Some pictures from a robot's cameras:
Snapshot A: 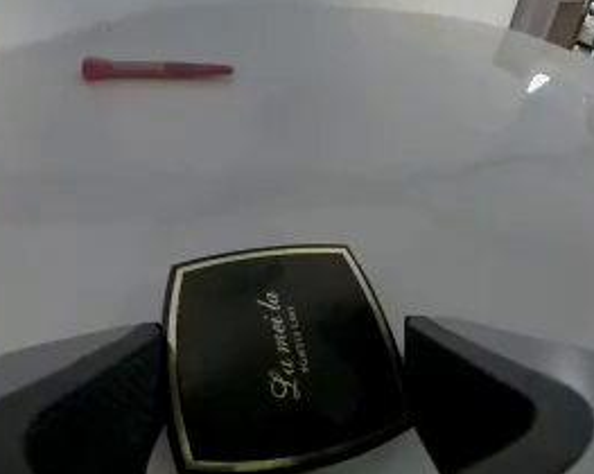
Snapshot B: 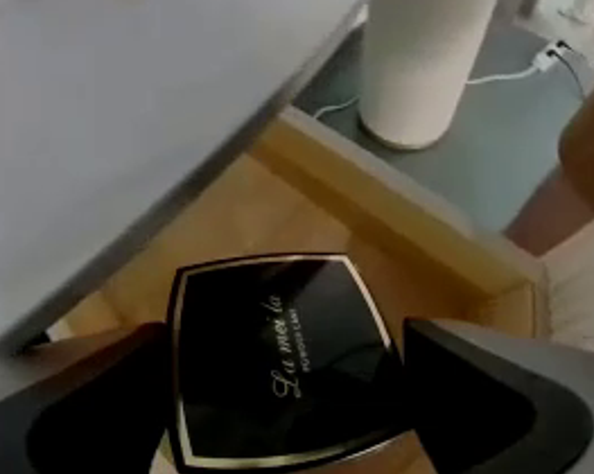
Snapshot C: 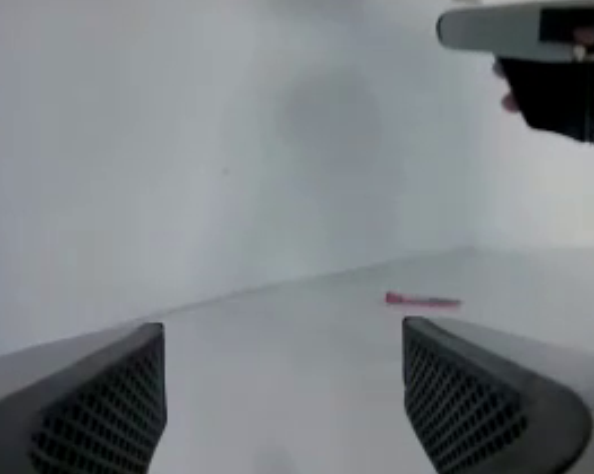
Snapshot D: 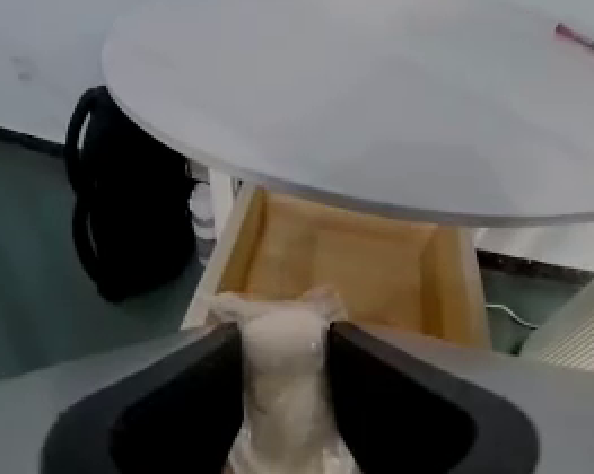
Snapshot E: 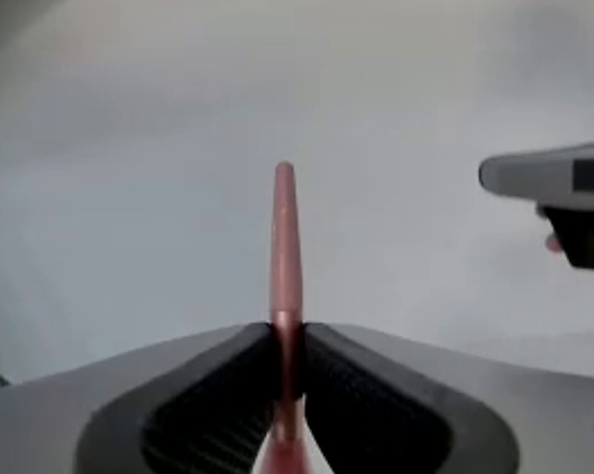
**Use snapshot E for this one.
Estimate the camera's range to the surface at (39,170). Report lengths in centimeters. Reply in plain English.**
I'd estimate 131.3 cm.

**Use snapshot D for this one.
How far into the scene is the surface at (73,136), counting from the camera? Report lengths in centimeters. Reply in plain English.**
I'd estimate 81.6 cm.

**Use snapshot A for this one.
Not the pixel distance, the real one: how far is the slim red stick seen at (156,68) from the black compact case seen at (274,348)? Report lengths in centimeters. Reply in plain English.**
Close to 21.1 cm.

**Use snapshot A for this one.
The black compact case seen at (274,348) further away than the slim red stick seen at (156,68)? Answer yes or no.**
No

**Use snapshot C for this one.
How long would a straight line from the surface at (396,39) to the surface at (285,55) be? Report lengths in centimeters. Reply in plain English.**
approx 21.6 cm

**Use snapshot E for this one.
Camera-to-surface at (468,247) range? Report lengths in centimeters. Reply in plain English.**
Close to 64.9 cm.

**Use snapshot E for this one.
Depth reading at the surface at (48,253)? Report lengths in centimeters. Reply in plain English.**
I'd estimate 135.3 cm.

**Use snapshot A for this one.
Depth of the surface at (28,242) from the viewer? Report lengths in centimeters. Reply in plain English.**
Depth: 12.6 cm.

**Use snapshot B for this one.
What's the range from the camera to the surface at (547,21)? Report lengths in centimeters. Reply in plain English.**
Roughly 114.5 cm from the viewpoint.

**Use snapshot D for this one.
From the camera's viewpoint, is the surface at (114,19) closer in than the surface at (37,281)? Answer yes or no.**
Yes

